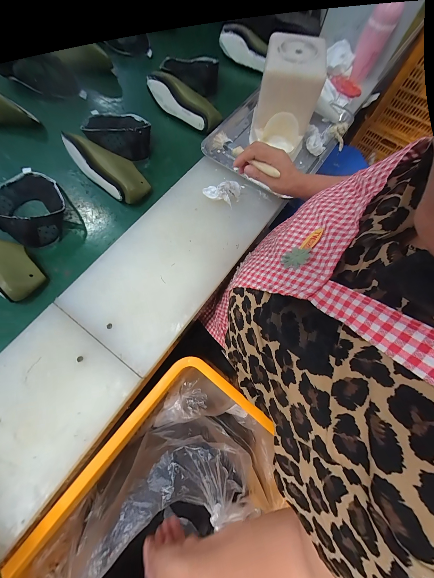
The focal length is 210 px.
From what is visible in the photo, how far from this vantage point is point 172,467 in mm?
361

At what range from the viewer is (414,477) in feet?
0.352

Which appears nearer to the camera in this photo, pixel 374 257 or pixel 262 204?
pixel 374 257

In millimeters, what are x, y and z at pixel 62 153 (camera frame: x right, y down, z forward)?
(-466, -407, 620)

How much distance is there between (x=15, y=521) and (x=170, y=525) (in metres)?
0.280

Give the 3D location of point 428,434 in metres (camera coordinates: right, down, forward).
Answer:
(0.113, 0.077, 0.110)

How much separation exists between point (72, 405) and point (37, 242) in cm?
38.4

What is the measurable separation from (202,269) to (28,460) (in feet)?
1.447

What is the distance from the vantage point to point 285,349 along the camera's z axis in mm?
215

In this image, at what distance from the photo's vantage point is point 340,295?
7.37 inches

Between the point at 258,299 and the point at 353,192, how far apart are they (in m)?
0.190

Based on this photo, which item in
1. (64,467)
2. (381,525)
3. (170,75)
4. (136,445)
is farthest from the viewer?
(170,75)

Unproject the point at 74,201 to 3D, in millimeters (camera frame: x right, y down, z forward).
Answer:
(-390, -239, 565)

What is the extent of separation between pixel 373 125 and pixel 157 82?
4.455ft

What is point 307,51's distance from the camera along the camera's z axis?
0.438 m

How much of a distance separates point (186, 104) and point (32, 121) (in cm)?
47.5

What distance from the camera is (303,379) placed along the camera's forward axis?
7.53 inches

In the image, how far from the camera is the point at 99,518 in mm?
411

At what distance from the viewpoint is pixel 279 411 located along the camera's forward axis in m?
0.213

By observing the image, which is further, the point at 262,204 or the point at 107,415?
the point at 262,204

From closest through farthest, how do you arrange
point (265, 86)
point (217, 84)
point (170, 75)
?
point (265, 86) → point (170, 75) → point (217, 84)

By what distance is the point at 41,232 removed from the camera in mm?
483

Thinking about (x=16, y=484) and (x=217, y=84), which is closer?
(x=16, y=484)
